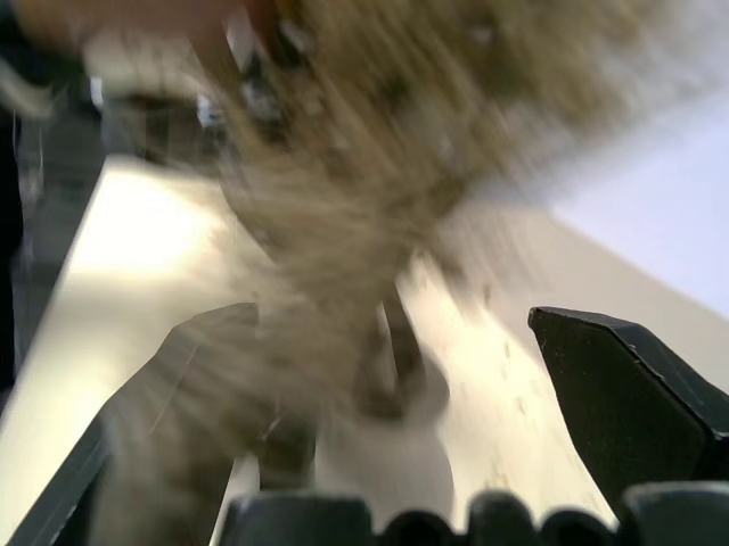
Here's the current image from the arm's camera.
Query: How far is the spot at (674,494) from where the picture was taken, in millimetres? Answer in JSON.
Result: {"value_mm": 48}
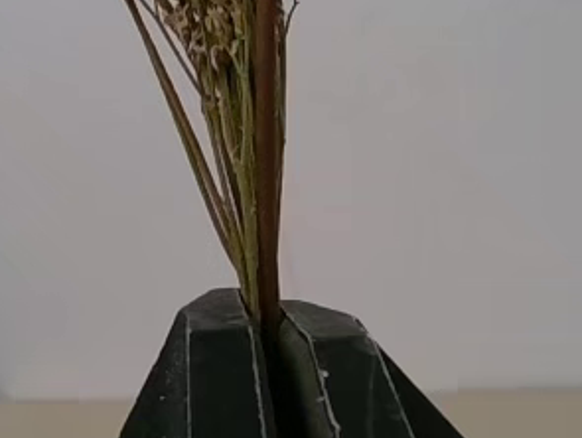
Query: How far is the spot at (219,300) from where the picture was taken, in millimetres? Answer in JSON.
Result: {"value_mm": 88}
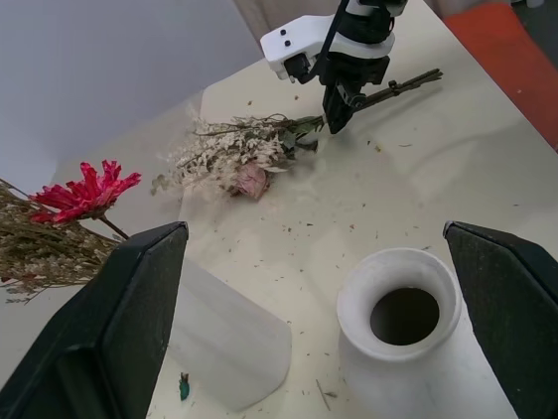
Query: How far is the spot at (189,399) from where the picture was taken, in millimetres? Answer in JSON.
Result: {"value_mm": 322}
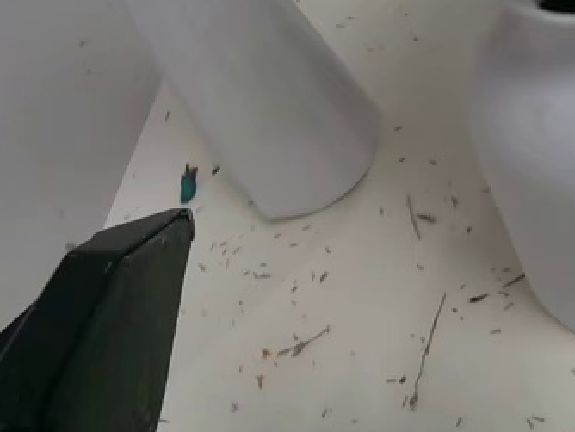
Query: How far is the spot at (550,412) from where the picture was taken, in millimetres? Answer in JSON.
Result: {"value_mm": 213}
